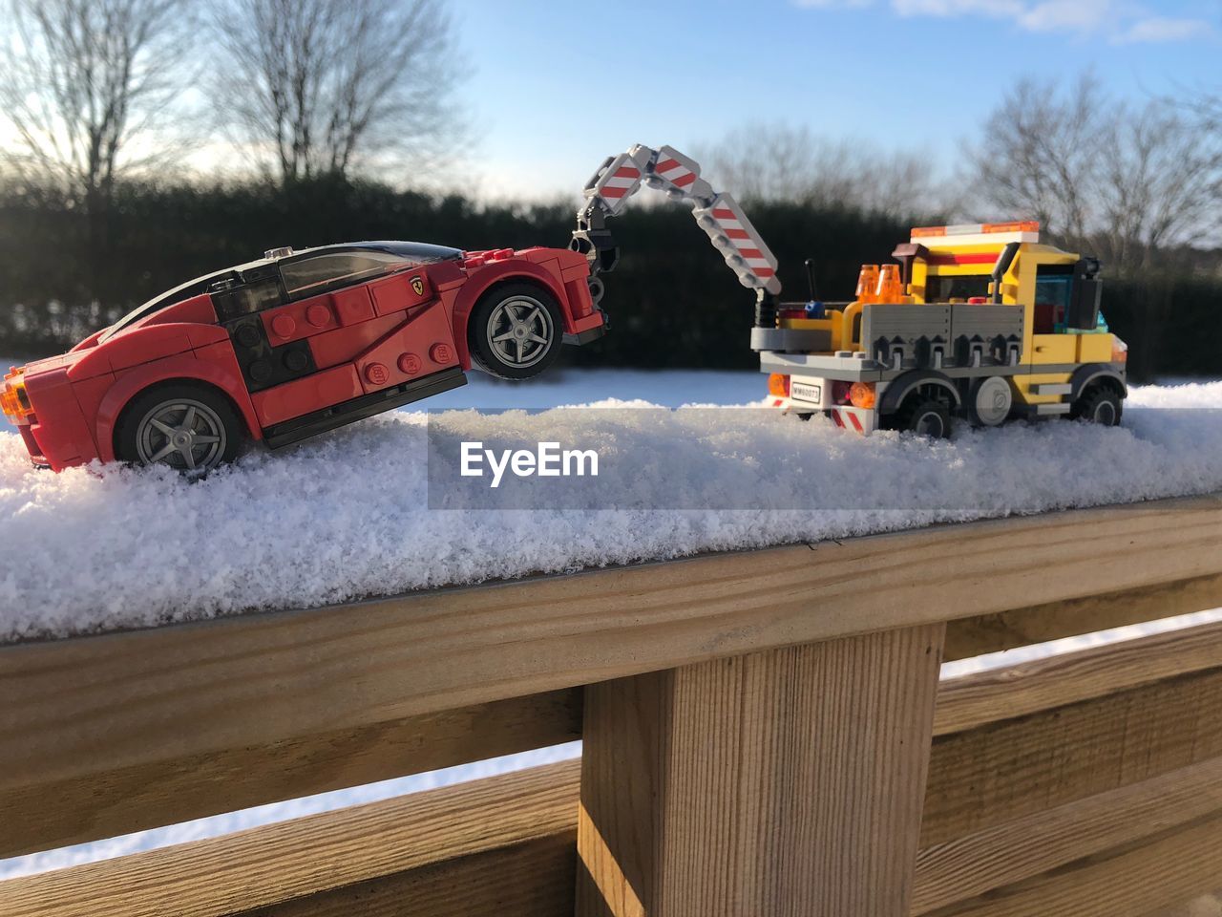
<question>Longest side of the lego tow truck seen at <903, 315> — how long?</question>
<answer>Lengthwise, the lego tow truck seen at <903, 315> comes in at around 16.0 centimeters.</answer>
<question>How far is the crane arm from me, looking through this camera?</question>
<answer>From where the picture was taken, the crane arm is about 24.8 centimeters away.</answer>
